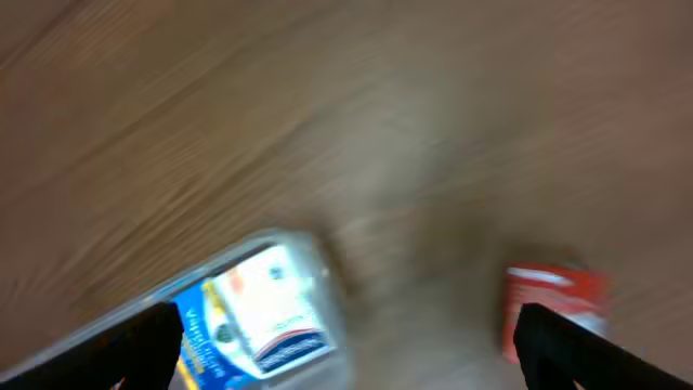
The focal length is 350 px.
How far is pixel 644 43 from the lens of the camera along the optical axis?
0.994 feet

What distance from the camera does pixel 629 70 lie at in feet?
1.002

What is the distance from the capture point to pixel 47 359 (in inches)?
16.79

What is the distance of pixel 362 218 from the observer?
35.3 centimetres

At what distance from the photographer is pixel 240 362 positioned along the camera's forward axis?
13.35 inches

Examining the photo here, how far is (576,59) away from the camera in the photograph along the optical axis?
0.313 m

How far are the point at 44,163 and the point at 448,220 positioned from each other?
1.557 ft

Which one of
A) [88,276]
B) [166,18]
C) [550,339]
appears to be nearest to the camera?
[550,339]

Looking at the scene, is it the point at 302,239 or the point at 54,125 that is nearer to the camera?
the point at 302,239

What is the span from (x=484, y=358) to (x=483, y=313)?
0.043 meters

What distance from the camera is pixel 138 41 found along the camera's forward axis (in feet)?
1.293

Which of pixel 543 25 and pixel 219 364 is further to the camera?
pixel 219 364

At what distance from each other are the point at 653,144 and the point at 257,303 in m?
0.382

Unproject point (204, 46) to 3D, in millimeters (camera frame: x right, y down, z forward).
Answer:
(-151, -160, 379)

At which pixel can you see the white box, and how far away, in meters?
(265, 303), 0.329 meters

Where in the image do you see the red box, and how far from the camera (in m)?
(574,287), 0.290 m

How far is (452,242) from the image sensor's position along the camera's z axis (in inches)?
13.27

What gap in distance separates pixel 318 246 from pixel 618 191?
0.922 feet

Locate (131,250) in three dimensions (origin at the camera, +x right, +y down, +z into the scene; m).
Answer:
(-0.244, 0.066, 0.401)
